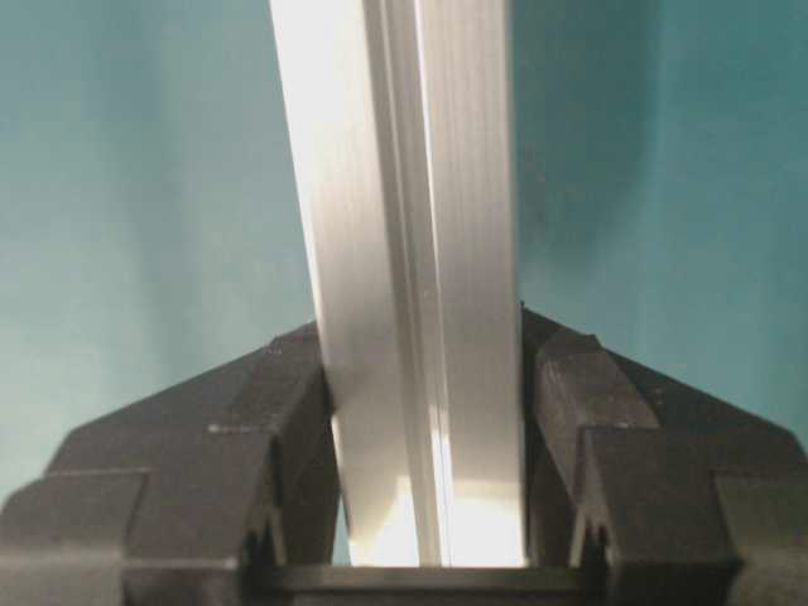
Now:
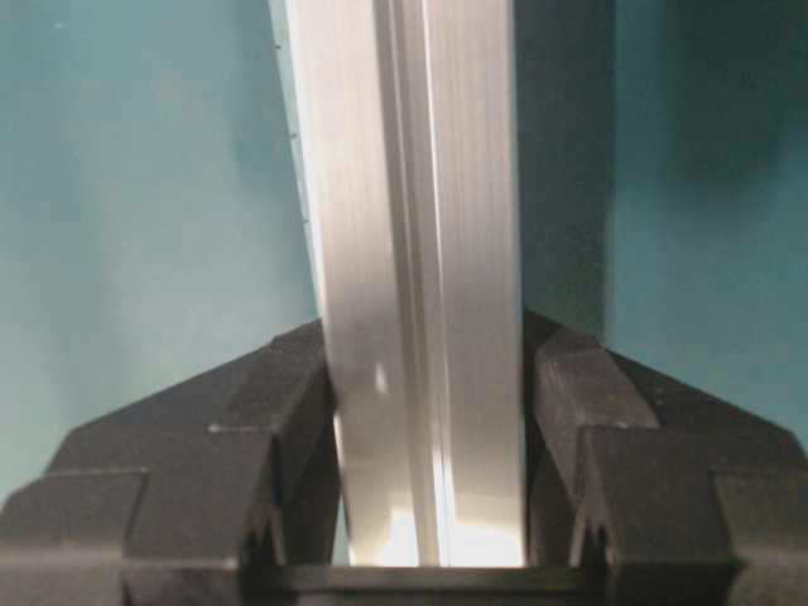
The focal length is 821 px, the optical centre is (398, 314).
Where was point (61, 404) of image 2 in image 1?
[136, 292]
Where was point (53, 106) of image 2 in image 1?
[143, 65]
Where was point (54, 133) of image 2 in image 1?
[143, 85]
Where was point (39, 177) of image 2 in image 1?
[129, 118]
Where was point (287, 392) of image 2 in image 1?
on the gripper
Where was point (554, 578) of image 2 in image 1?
on the gripper
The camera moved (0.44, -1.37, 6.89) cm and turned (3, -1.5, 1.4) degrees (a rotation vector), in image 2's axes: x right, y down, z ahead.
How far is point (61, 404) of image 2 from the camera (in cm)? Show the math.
Same point in image 1: (136, 292)
Lens distortion: small
Without the rotation = (136, 292) rotated by (-3, 1.5, -1.4) degrees = (160, 341)
Shift in x = 160 - 61 = 99 px
Pixels from centre = 160 - 398 = -238 px
Depth = (focal length * move right - pixels from centre * move ahead) / shift = (821 * 0.44 - (-238) * 6.89) / 99 = (361.24 - (-1639.82)) / 99 = 2001.06 / 99 = 20.2 cm
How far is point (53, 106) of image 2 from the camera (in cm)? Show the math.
Same point in image 1: (143, 65)
Lens distortion: small
Without the rotation = (143, 65) rotated by (-3, 1.5, -1.4) degrees = (164, 119)
Shift in x = 164 - 53 = 111 px
Pixels from centre = 164 - 398 = -234 px
Depth = (focal length * move right - pixels from centre * move ahead) / shift = (821 * 0.44 - (-234) * 6.89) / 111 = (361.24 - (-1612.26)) / 111 = 1973.5 / 111 = 17.8 cm
